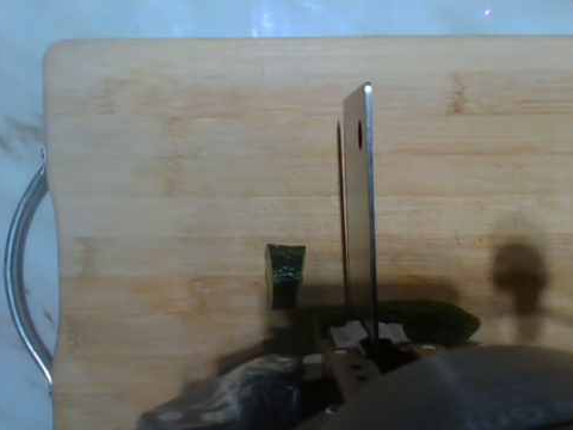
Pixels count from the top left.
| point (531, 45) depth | 11 in. |
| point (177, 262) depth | 11 in. |
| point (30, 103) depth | 11 in. |
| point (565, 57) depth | 11 in. |
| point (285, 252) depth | 10 in. |
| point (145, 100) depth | 10 in. |
